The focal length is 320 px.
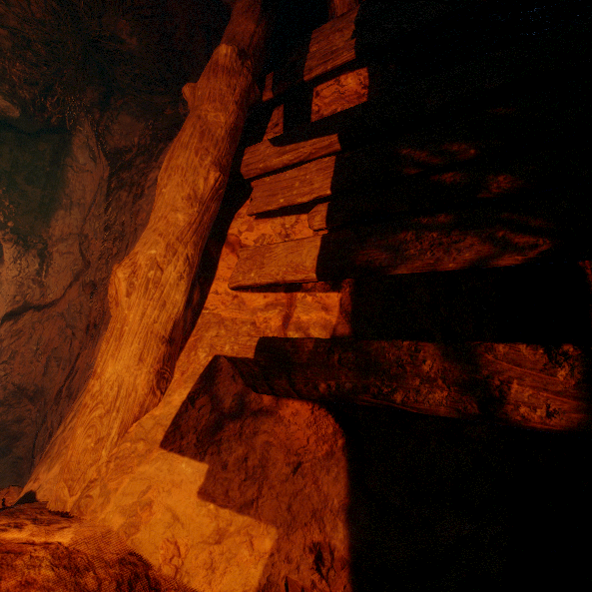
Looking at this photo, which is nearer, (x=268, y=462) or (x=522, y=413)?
(x=522, y=413)

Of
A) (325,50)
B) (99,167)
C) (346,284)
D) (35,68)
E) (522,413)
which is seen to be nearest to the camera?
(522,413)

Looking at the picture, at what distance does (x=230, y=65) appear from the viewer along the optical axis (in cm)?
211

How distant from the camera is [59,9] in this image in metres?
3.20

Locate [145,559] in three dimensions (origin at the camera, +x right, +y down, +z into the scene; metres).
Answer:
(-0.49, 0.86, 1.02)

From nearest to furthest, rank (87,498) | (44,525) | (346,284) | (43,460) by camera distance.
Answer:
(44,525)
(87,498)
(346,284)
(43,460)

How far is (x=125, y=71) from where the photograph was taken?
354cm

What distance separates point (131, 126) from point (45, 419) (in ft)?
11.1

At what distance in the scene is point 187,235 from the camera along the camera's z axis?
173 cm

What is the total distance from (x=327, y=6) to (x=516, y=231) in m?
2.60

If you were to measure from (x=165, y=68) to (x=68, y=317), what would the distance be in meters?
3.05

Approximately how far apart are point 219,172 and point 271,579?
190cm

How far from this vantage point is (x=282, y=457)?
127cm

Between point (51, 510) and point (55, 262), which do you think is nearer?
point (51, 510)

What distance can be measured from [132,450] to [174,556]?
44 cm

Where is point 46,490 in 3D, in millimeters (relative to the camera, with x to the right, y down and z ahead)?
(-1243, 969, 1542)

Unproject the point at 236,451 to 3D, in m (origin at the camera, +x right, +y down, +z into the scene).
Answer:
(-0.24, 0.62, 1.25)

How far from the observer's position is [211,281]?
6.14 feet

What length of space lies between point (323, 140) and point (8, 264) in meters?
4.80

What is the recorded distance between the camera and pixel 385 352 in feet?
3.82

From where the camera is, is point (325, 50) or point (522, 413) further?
point (325, 50)

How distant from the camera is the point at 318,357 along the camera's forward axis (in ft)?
4.22

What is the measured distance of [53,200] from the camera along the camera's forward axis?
4.44 meters
